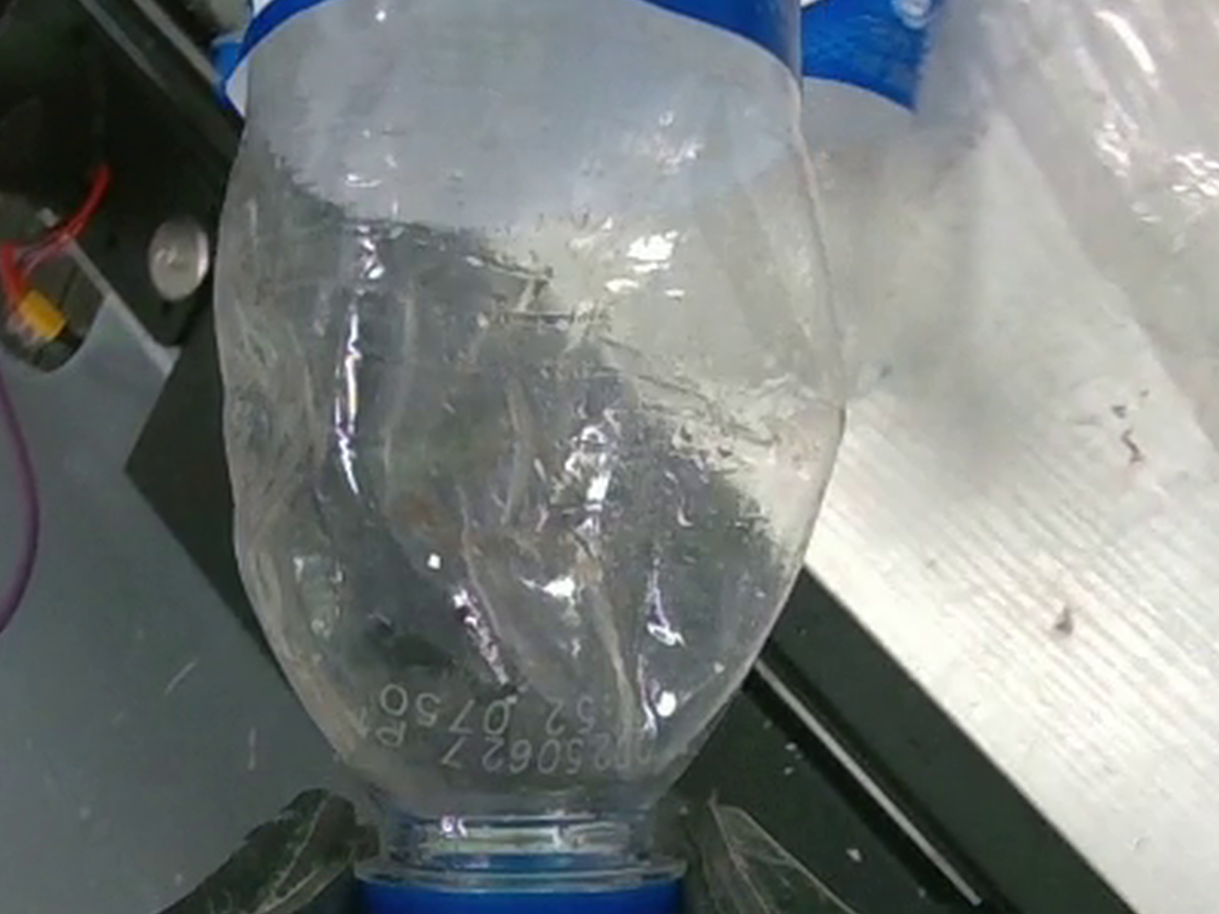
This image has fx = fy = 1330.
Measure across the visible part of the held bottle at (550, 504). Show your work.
Real span ≈ 5.5 cm
Edges: (236, 504), (820, 504)
Span in pixels = 820 - 236 = 584 px
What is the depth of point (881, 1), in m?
0.287
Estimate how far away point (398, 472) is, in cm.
11.3
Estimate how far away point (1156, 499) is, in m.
0.306
